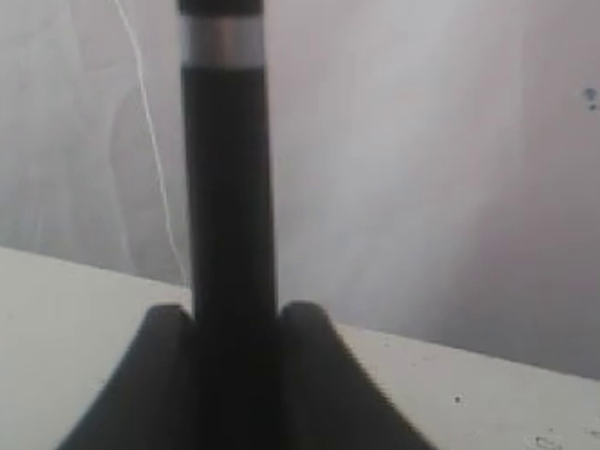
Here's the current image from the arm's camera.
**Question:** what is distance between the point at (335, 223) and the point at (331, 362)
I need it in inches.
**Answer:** About 16.0 inches

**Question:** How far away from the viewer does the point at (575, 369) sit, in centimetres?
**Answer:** About 49.0 centimetres

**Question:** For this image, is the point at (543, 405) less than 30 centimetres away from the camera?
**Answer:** No

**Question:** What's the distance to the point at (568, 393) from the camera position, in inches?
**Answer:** About 15.2 inches

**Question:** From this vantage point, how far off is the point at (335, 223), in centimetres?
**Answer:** About 50.6 centimetres

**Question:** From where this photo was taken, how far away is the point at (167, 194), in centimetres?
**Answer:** About 55.0 centimetres

